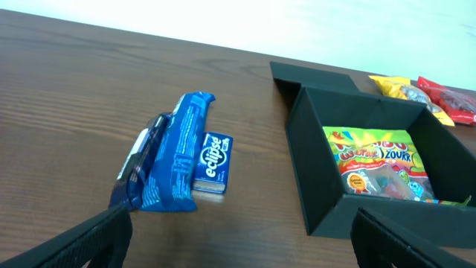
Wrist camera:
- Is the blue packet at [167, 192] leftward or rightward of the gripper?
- left
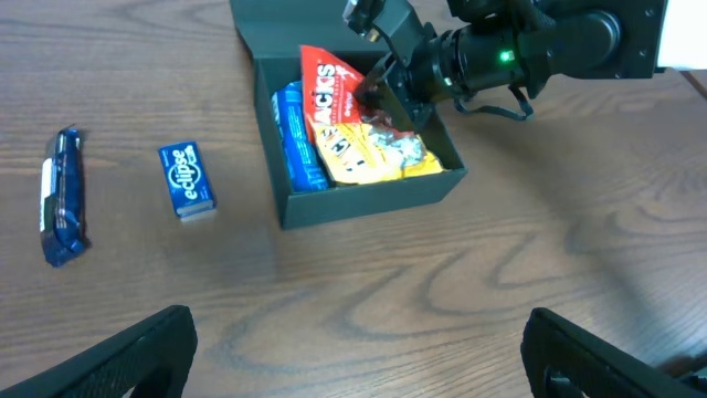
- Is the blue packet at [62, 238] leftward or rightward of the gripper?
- left
